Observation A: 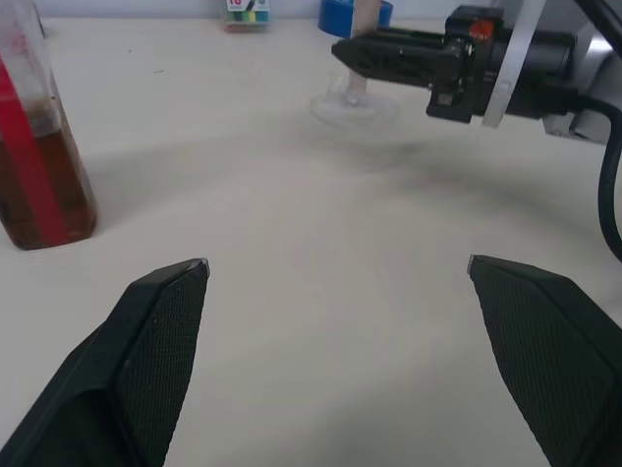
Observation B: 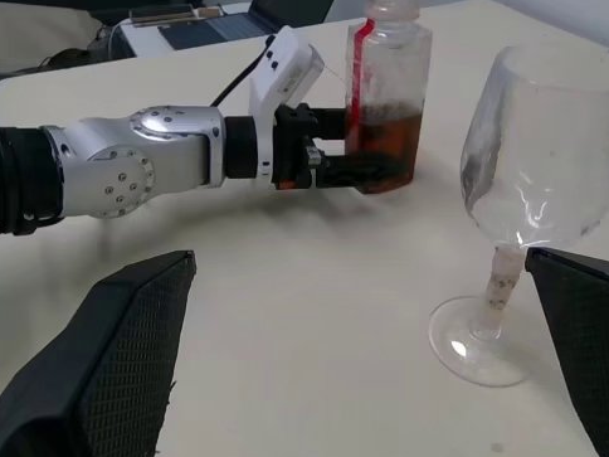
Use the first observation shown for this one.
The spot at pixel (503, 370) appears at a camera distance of 8.6cm.
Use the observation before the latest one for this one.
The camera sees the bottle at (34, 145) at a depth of 18.1cm.
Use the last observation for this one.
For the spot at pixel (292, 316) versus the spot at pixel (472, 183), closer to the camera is the spot at pixel (472, 183).
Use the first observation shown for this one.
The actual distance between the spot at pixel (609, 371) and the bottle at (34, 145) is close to 22.4cm.
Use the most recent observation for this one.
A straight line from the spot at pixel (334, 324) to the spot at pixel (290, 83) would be 15.7cm long.
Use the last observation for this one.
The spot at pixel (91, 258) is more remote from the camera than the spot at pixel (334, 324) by 4.7cm.
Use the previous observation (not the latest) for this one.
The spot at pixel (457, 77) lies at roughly 21.8cm from the camera.
